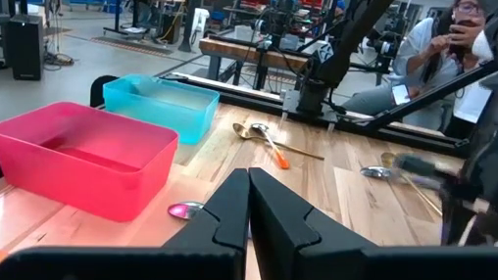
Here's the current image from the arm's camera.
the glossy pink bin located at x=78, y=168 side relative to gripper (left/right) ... left
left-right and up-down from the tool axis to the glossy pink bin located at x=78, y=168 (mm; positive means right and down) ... (-155, 92)
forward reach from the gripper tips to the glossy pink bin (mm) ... 189
